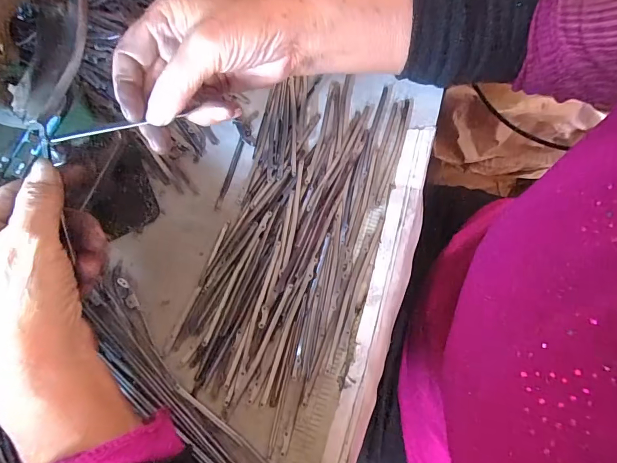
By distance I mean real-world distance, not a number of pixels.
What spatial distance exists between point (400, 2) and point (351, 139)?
0.319ft

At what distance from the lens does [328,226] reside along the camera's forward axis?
27.3 cm

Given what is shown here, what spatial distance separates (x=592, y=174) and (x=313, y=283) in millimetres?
176

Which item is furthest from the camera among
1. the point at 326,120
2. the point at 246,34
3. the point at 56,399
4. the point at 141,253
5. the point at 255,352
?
the point at 326,120

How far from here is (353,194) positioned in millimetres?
284

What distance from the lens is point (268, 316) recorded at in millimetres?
250

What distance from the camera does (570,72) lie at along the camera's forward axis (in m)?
0.278

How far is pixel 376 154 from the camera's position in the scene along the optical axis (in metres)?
0.298

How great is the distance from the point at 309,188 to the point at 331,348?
0.372ft

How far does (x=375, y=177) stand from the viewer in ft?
0.954

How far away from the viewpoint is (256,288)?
0.254 m

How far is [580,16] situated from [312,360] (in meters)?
0.279

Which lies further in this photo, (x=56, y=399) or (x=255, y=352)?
(x=255, y=352)

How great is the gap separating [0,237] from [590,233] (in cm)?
29.8

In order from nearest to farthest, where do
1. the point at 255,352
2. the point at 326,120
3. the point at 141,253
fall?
1. the point at 255,352
2. the point at 141,253
3. the point at 326,120

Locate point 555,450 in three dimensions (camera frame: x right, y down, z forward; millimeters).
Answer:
(115, 102, 179)

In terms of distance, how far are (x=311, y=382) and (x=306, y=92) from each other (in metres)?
0.222

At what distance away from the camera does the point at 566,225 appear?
0.745 feet

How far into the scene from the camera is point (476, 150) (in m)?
0.569

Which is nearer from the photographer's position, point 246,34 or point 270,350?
point 246,34

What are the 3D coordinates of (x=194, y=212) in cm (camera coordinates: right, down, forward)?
(-8.5, -1.4, 28.5)

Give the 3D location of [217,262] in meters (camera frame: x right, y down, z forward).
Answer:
(-0.063, 0.022, 0.265)
